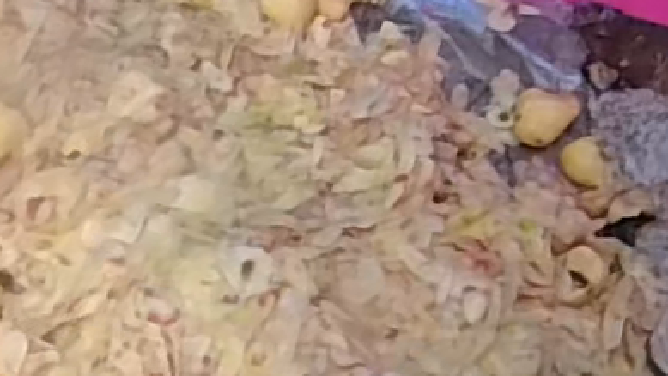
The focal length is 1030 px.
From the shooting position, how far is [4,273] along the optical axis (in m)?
0.829

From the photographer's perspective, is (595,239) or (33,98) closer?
(595,239)

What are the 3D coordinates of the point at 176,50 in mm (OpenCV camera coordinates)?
(-148, -130, 984)

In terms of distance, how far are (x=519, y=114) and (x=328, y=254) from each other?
0.272 metres

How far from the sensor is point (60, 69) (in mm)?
967

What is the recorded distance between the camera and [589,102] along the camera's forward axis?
98.1 centimetres

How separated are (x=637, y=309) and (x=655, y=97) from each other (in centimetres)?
24.6

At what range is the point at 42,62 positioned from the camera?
99.0cm

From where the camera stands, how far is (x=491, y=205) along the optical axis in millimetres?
899

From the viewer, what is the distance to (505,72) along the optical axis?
100.3cm

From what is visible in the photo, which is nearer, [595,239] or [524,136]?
[595,239]

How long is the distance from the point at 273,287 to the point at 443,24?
393 millimetres

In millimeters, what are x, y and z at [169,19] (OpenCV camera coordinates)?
(-164, -169, 1043)

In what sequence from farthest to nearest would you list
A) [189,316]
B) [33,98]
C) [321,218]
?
1. [33,98]
2. [321,218]
3. [189,316]

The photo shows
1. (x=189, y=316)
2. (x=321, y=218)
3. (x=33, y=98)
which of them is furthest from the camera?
(x=33, y=98)

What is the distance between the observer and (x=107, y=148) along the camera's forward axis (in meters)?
0.856

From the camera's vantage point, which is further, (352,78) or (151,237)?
(352,78)

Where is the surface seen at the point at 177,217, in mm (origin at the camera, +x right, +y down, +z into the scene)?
(-121, 22, 821)

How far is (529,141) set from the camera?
0.947 meters

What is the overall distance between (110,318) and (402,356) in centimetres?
21.8

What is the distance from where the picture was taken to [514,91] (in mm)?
991

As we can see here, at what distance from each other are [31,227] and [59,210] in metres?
0.028

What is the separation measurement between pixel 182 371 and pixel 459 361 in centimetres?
19.7
